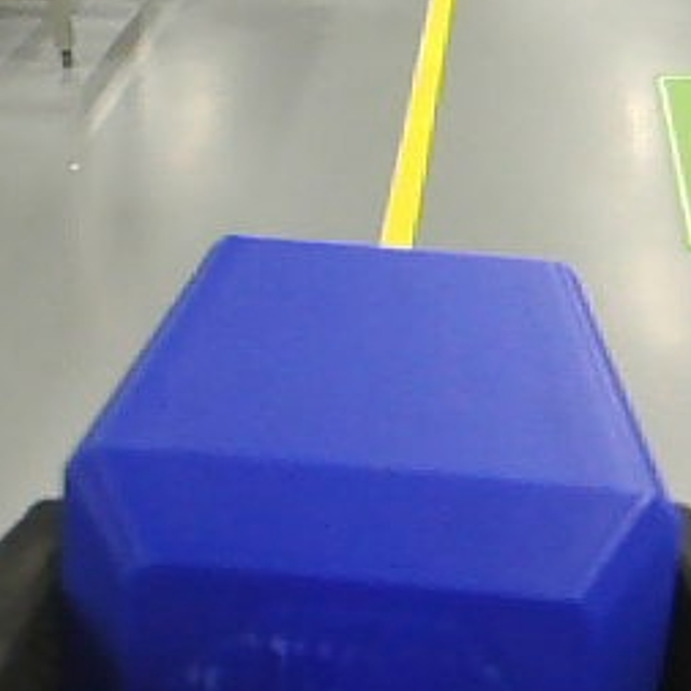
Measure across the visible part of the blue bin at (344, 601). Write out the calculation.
True size ~ 4.3 cm
Edges: (66, 599), (667, 604)
Apparent size = sqrt((667 - 66)**2 + (604 - 599)**2) = 601 px
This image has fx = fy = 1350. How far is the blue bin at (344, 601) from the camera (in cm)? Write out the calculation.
Distance from the camera = focal length * true size / apparent size = 1350 * 4.3 / 601 = 9.7 cm
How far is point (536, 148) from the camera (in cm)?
256.4
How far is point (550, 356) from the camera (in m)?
0.12
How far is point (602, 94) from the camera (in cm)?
277.7
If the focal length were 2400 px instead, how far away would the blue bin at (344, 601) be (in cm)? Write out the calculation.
Distance from the camera = focal length * true size / apparent size = 2400 * 4.3 / 601 = 17.2 cm
